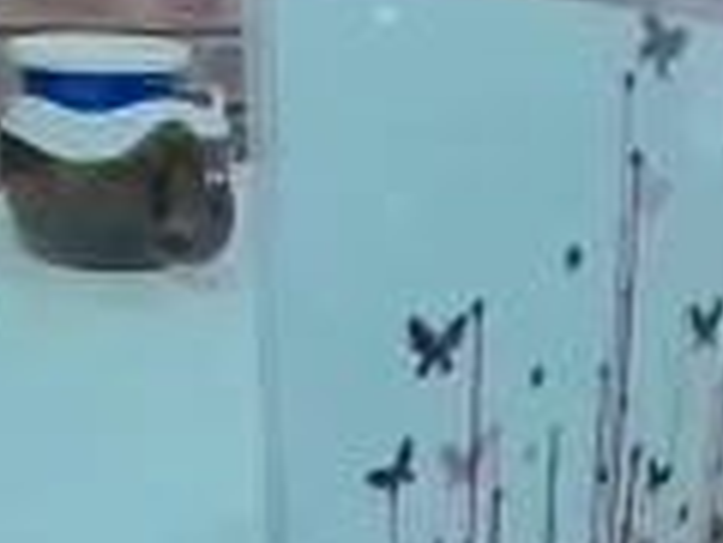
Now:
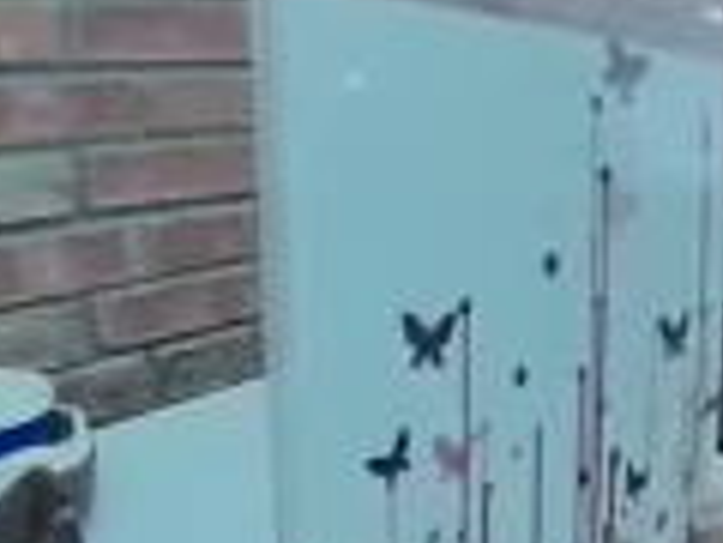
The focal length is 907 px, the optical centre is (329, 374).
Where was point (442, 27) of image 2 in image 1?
moved
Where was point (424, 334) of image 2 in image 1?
moved
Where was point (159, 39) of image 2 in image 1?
out of view
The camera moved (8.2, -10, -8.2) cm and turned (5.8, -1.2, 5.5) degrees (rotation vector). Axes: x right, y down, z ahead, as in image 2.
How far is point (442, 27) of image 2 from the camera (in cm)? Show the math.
Match in image 1: it moved, so can't triangulate
Estimated depth ≈ 10.3 cm
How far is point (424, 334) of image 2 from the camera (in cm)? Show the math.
Match in image 1: it moved, so can't triangulate
Estimated depth ≈ 10.7 cm
